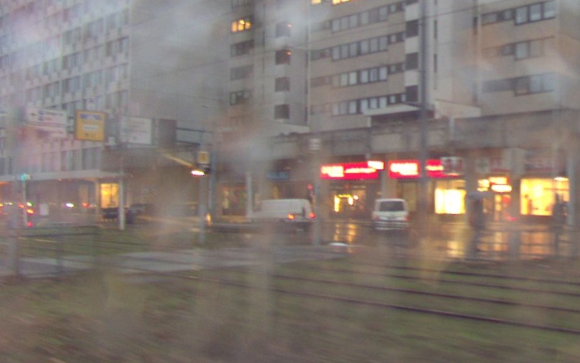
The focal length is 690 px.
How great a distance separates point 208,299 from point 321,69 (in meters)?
60.5

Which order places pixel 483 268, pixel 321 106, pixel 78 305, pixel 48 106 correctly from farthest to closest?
pixel 321 106 → pixel 48 106 → pixel 483 268 → pixel 78 305

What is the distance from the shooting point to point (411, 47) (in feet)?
189

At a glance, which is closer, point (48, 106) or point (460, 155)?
point (460, 155)

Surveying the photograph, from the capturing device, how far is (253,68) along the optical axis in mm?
75281

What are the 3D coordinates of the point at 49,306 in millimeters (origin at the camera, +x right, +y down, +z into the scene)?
(-3493, 1812, 11014)

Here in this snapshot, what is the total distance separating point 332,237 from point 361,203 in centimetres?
3208

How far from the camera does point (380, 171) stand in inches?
1864

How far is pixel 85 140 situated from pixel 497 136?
26442 millimetres

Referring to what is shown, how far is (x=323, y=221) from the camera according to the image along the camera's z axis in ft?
175

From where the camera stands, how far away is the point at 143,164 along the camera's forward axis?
49566 millimetres

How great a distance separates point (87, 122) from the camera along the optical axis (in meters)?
47.5

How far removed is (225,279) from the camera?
570 inches

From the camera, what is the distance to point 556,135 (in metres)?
35.3

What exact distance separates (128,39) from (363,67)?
25277 mm

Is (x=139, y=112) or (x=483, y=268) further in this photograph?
(x=139, y=112)

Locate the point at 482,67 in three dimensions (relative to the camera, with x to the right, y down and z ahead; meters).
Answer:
(15.80, -9.22, 54.76)

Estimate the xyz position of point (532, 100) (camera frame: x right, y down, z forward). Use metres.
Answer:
(18.72, -6.18, 50.83)

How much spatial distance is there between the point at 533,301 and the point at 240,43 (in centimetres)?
7366

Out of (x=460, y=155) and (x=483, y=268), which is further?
(x=460, y=155)

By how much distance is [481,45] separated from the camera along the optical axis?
5484cm

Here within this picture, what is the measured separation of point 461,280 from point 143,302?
6.35 meters

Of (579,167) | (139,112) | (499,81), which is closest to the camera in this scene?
(579,167)
